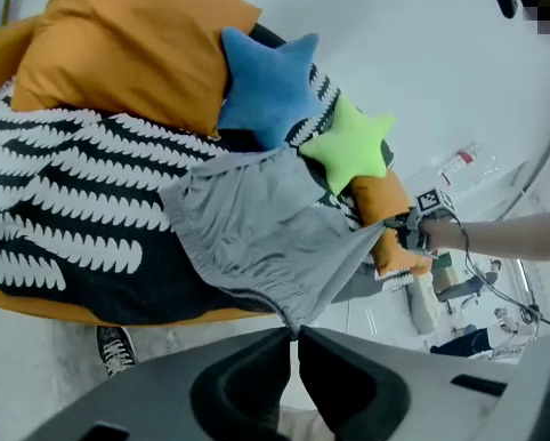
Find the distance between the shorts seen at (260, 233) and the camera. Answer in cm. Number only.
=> 36.0
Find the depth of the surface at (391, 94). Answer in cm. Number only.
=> 59.4
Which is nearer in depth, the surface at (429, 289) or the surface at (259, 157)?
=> surface at (259, 157)
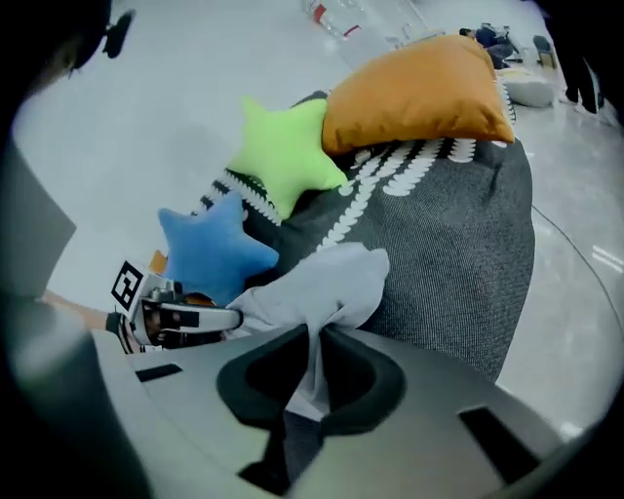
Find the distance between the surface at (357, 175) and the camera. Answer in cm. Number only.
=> 34.3
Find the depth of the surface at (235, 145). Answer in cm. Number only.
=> 45.5
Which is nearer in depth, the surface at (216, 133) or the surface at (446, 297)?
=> surface at (446, 297)
